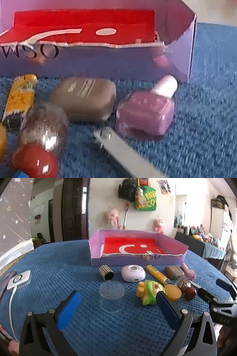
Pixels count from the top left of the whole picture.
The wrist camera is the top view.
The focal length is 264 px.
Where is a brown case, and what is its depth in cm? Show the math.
Position in the image: (84, 99)
Edge pixels: (49, 97), (114, 102)
Size in the image = sqrt((114 - 49)^2 + (102 - 97)^2) = 65 px
Real size: about 4.8 cm
Distance from the camera = focal length * real size / size in the image = 264 * 4.8 / 65 = 19.5 cm
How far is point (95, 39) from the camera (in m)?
0.368
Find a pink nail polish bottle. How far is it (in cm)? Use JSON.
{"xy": [148, 114], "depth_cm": 17.0}
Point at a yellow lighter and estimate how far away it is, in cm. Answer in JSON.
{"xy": [19, 99], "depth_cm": 19.3}
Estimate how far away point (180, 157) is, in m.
0.157
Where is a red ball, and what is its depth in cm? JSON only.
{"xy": [37, 167], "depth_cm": 11.8}
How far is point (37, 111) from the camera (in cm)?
14.8
